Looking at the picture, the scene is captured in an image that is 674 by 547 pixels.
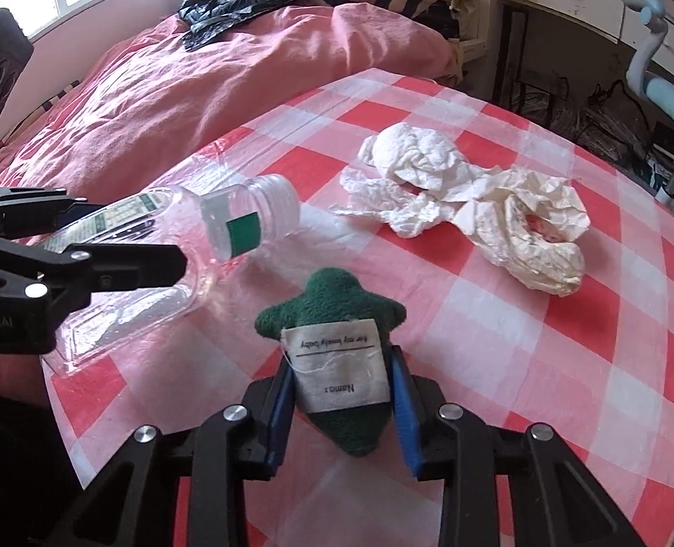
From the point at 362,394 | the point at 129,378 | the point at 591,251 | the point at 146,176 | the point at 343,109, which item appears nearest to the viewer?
the point at 362,394

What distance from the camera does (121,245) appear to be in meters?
0.095

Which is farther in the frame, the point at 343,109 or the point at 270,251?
the point at 343,109

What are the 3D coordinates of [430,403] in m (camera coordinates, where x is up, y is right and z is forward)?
(-0.039, 0.028, 0.083)

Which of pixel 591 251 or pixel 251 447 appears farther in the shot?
pixel 591 251

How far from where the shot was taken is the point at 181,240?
12.1cm

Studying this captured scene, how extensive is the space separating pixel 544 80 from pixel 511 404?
1.496 meters

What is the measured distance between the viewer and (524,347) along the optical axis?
0.444ft

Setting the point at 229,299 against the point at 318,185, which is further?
the point at 318,185

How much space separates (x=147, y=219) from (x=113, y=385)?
0.107 metres

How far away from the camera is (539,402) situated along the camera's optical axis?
0.117 metres

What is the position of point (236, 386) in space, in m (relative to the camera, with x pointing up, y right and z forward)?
(-0.056, -0.050, 0.138)

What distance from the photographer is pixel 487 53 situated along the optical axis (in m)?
0.738

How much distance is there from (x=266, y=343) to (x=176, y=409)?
2.42 inches

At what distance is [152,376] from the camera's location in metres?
0.142

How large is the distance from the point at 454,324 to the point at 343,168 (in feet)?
0.481

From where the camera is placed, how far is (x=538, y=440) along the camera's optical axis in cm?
5.8

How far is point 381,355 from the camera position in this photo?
0.343 ft

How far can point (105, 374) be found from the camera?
14.1 cm

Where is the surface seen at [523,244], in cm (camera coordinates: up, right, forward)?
(1.6, 9.9, 14.1)

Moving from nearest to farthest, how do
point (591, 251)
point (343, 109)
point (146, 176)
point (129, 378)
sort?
point (129, 378) < point (591, 251) < point (146, 176) < point (343, 109)

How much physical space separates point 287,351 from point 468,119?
292mm

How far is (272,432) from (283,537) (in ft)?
0.240
